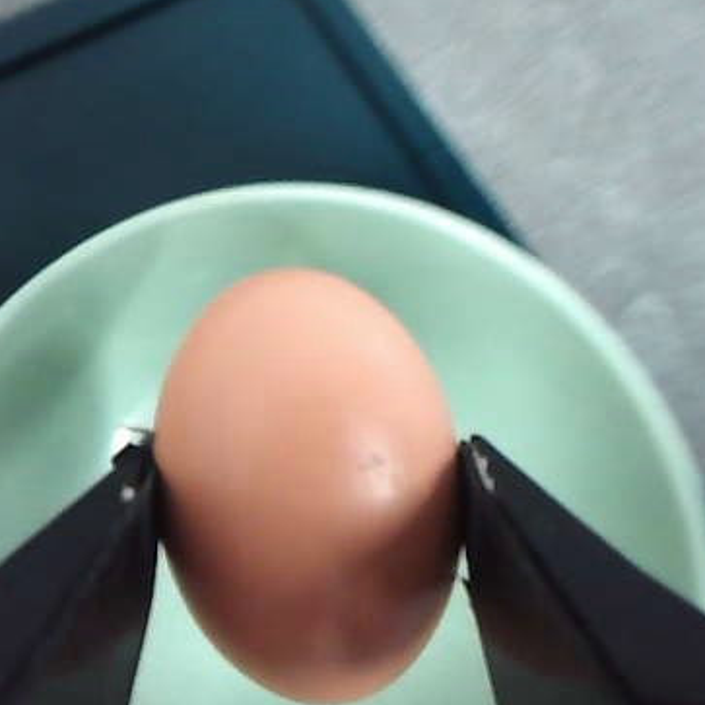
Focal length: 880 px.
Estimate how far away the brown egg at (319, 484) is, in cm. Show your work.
True size ≈ 3.6 cm
Edges: (169, 511), (452, 461)
Size in pixels = √((452 - 169)² + (511 - 461)²) = 287 px
Distance = focal length · true size / size in pixels = 880 · 3.6 / 287 = 11.0 cm
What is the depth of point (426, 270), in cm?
17.4
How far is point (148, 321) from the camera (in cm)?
17.7
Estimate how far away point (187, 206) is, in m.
0.164
